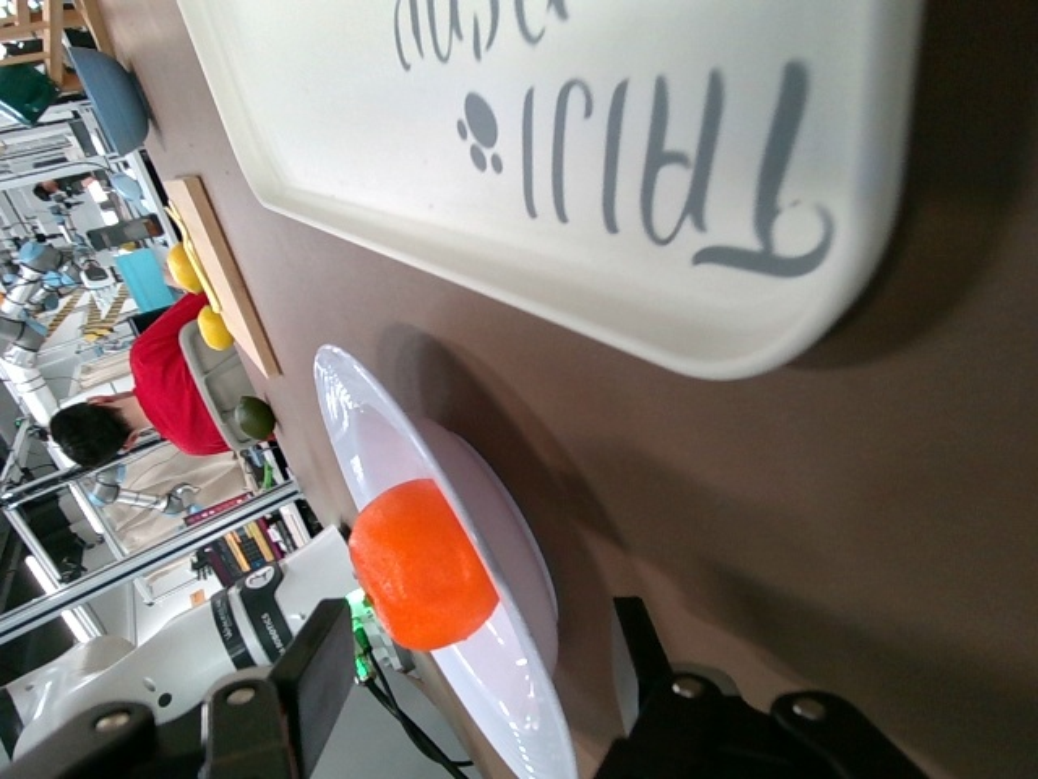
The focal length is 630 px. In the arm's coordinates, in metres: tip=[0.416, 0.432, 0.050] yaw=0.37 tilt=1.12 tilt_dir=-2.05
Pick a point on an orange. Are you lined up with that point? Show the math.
Orange: at (420, 565)
Going straight down, the gripper lands at: (624, 533)
Gap right in the picture ≈ -0.055 m
Gap up in the picture ≈ -0.050 m
Picture right, in the arm's axes = (cos(yaw), sin(yaw)) = (cos(0.37), sin(0.37)) = (0.932, 0.362)
Picture up, in the arm's axes = (-sin(yaw), cos(yaw)) = (-0.362, 0.932)
Move = gap right * picture right + gap up * picture up = -0.055 * (0.932, 0.362) + (-0.050) * (-0.362, 0.932) = (-0.033, -0.067) m
New position = tip + move = (0.416, 0.432) + (-0.033, -0.067) = (0.383, 0.365) m
Distance to move = sqrt((-0.033)^2 + (-0.067)^2) = 0.075 m
Lined up (within 0.02 m)? 0.075 >= 0.02, so no
